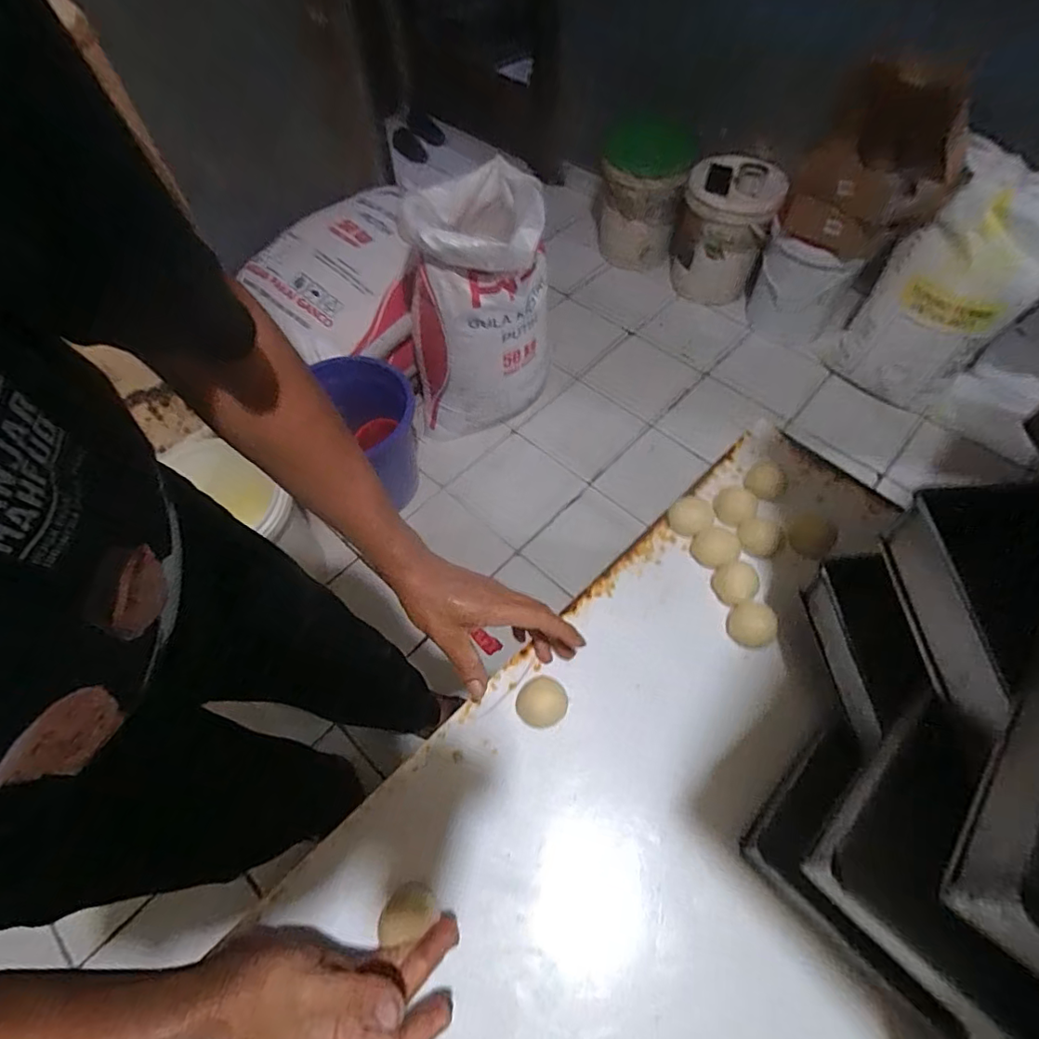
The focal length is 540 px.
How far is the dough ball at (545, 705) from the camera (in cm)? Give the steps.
Edges: (541, 674), (541, 729)
Real size ~ 5.1 cm
Size in pixels = 729 - 674 = 55 px
Distance from the camera = focal length * real size / size in pixels = 540 * 5.1 / 55 = 50.1 cm
